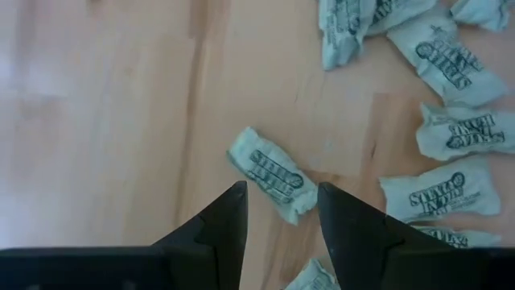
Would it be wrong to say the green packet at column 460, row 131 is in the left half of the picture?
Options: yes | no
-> yes
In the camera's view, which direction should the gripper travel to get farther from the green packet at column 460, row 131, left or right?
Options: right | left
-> left
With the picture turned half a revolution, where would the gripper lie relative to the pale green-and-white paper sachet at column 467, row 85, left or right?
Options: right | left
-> right
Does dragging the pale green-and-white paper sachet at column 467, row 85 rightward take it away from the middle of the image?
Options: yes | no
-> yes
